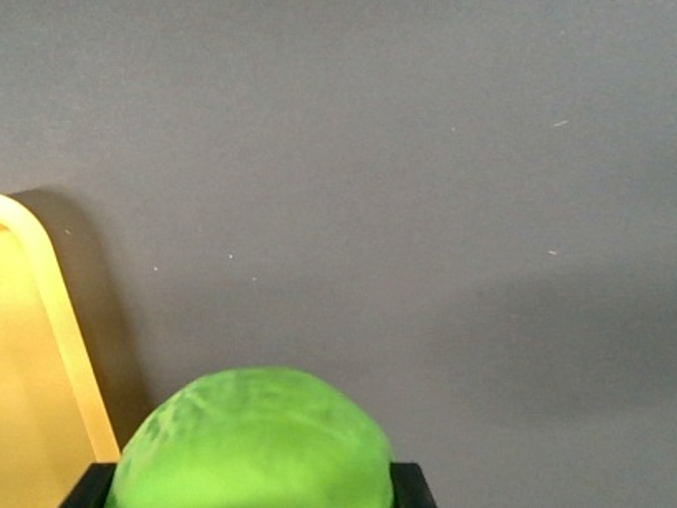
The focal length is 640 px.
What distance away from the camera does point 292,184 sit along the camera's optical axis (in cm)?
32.7

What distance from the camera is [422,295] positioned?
0.34 meters

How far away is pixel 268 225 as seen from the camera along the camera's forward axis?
13.05 inches

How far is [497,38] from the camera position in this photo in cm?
31.1

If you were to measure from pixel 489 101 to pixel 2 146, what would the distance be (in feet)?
0.82

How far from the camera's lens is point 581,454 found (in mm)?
351

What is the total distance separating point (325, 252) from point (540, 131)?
0.12 m

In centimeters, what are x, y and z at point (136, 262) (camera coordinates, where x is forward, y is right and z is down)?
(33.7, -10.9, 0.4)

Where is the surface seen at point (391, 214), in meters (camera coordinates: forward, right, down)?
(0.329, 0.026, -0.020)

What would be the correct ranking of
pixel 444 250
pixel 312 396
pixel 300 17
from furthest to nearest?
pixel 444 250, pixel 300 17, pixel 312 396

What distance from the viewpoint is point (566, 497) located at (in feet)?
1.17

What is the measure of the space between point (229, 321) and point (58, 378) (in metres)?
0.10

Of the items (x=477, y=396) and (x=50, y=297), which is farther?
(x=477, y=396)

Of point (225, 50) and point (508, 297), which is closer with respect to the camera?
point (225, 50)

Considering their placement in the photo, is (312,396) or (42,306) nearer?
(312,396)

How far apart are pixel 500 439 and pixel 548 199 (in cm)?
13.1

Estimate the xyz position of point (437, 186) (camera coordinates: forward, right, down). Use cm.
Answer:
(32.5, 4.9, -3.4)

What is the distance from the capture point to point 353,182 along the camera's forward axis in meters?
0.33

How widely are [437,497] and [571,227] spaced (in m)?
0.16

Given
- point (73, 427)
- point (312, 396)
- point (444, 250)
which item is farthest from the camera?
point (73, 427)

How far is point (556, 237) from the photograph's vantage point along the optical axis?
0.33m

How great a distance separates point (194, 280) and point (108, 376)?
77 millimetres

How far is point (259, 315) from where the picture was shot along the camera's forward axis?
34.1 cm
